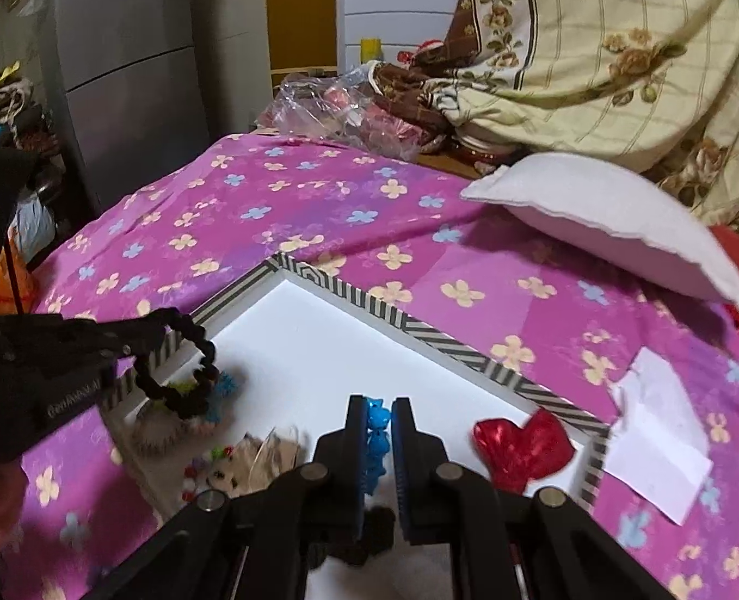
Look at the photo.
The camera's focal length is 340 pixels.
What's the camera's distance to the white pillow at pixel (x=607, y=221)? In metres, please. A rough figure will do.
Approx. 0.27 m
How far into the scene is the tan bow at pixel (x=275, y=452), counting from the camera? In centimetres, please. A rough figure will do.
Approx. 18 cm
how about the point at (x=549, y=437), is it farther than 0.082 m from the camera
Yes
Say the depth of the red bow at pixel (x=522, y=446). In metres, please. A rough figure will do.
Approx. 0.19 m
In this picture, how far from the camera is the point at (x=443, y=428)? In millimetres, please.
Approx. 224 mm
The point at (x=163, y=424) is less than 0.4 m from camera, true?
Yes
